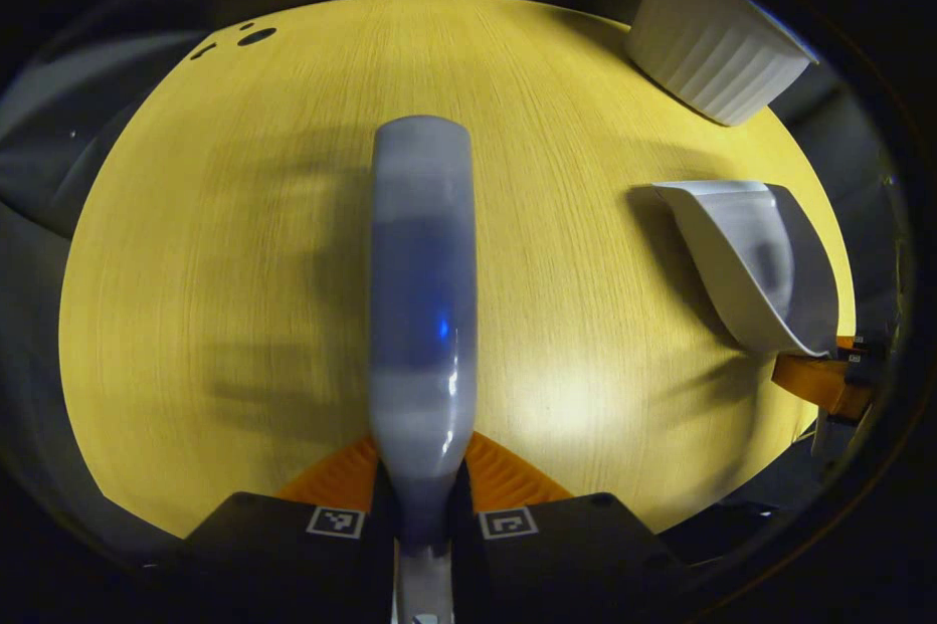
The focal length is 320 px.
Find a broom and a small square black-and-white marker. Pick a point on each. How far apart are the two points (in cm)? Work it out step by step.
Broom: at (422, 288), depth ≈ 10.9 cm
Small square black-and-white marker: at (337, 521), depth ≈ 6.1 cm
Gap across the image ≈ 7.4 cm
Depth gap = 10.9 − 6.1 = 4.8 cm
Distance = √(gap across the image² + depth gap²) = √(7.4² + 4.8²) = 8.8 cm
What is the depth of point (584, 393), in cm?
14.4
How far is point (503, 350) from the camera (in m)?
0.150
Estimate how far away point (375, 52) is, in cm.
20.0
